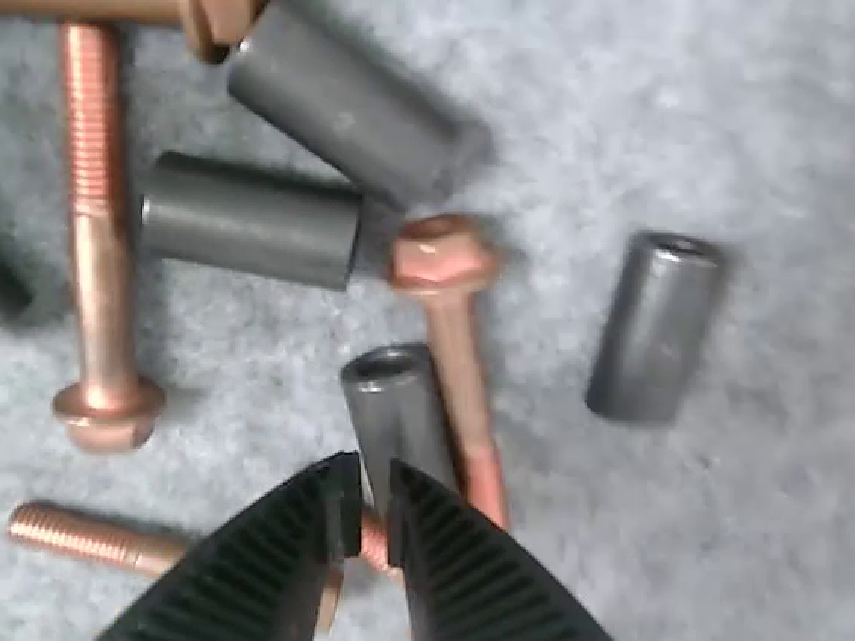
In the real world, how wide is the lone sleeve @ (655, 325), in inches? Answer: 0.7 in
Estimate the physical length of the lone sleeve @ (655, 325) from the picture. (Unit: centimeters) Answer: 3.7 cm
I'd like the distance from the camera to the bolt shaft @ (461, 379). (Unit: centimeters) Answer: 13.3 cm
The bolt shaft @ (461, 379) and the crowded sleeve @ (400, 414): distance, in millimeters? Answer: 14 mm
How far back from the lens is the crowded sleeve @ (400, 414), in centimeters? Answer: 13.0 cm
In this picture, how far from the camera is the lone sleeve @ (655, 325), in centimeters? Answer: 12.6 cm
